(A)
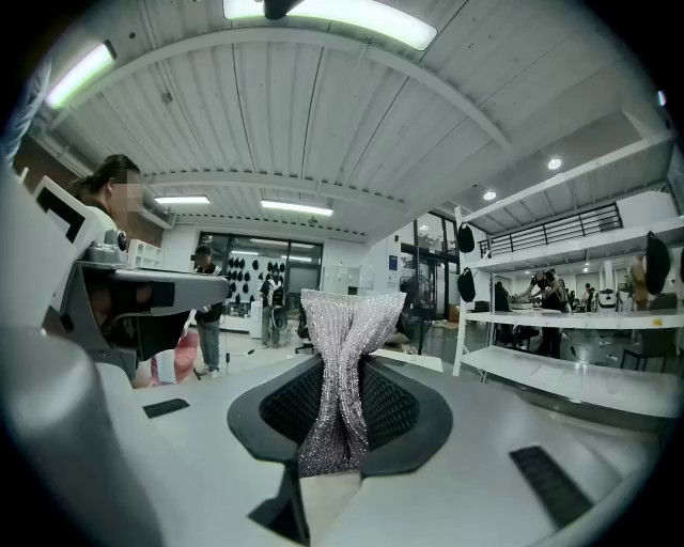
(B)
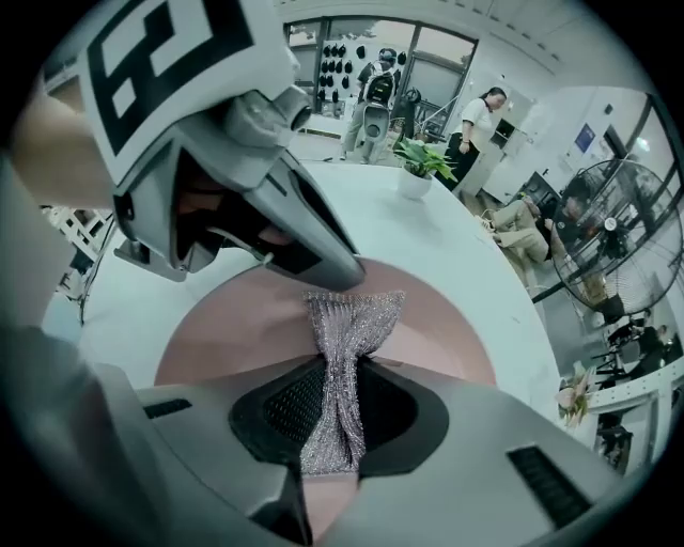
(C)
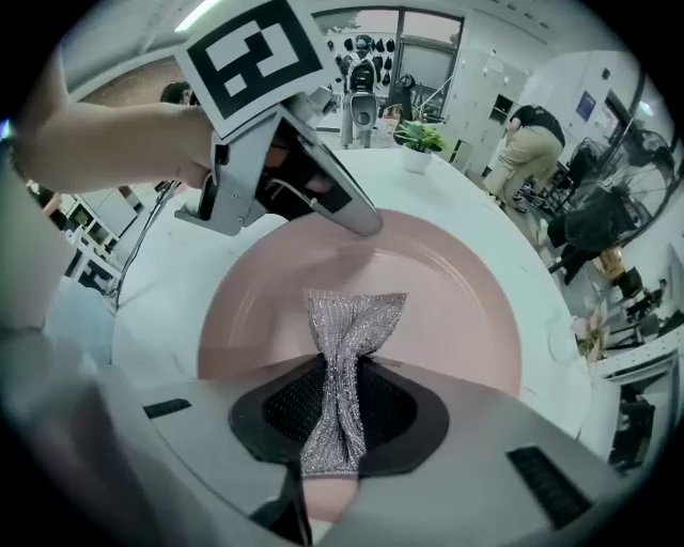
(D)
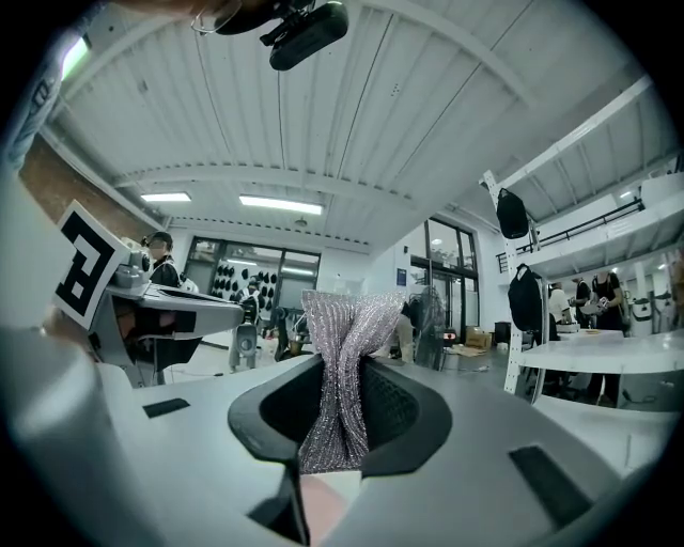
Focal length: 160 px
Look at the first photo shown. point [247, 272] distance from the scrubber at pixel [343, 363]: 4.4 meters
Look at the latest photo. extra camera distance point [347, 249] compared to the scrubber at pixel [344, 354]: 3.6 meters
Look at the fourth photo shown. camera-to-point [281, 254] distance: 3.7 meters
